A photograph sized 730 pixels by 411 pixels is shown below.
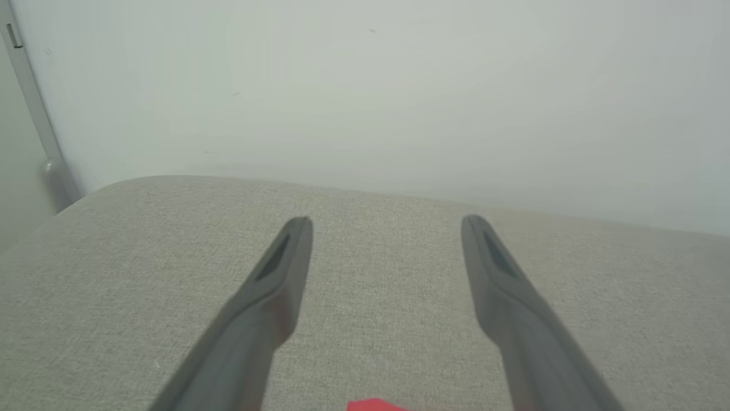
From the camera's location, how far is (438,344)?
0.273 metres

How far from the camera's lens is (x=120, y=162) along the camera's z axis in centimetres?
74.3

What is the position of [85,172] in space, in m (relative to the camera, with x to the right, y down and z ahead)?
(-0.535, -0.064, 0.769)

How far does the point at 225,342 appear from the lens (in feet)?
0.231

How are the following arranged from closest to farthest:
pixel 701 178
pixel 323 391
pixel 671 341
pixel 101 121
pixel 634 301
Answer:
1. pixel 323 391
2. pixel 671 341
3. pixel 634 301
4. pixel 701 178
5. pixel 101 121

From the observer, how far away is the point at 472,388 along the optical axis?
0.801 ft

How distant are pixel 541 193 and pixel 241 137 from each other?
1.751ft

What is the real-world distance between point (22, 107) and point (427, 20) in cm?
66.5

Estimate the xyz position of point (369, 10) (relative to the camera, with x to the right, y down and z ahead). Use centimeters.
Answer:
(0.6, -27.6, 53.3)

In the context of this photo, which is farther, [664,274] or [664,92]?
[664,92]

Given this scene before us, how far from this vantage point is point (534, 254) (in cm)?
36.8

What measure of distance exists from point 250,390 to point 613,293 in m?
0.354

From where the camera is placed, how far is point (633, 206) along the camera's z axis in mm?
640

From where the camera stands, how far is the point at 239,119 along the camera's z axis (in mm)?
657

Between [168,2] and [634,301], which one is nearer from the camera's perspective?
[634,301]

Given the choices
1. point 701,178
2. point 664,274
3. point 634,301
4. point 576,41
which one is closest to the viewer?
point 634,301

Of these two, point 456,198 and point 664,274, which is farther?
point 456,198

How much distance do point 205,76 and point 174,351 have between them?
0.487m

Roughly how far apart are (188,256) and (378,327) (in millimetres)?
181

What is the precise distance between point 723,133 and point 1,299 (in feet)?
2.982

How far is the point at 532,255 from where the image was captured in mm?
368

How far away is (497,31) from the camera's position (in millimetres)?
522

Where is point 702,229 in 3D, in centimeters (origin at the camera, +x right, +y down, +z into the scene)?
(63.1, 4.5, 64.6)
